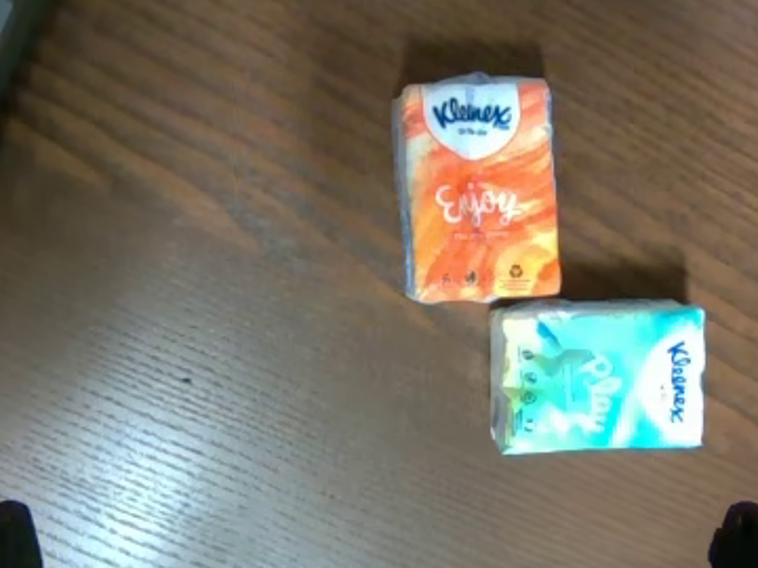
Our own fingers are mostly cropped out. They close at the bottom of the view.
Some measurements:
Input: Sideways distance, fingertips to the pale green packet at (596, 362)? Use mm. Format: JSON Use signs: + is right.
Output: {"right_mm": 79}
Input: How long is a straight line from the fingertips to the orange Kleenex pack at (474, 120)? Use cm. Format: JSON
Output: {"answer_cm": 17}
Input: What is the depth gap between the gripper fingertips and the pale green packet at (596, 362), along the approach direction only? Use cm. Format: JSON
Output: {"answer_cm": 13}
